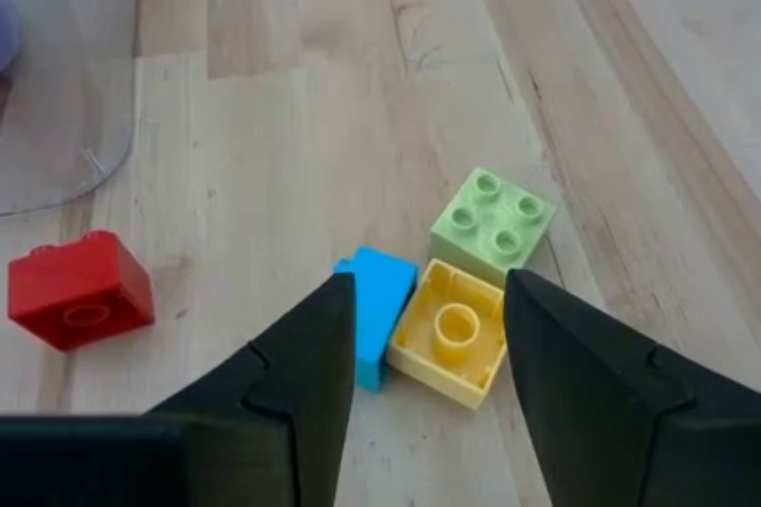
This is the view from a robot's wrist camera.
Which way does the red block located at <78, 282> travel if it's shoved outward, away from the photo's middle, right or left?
left
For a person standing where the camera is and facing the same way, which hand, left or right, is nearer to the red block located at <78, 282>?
left
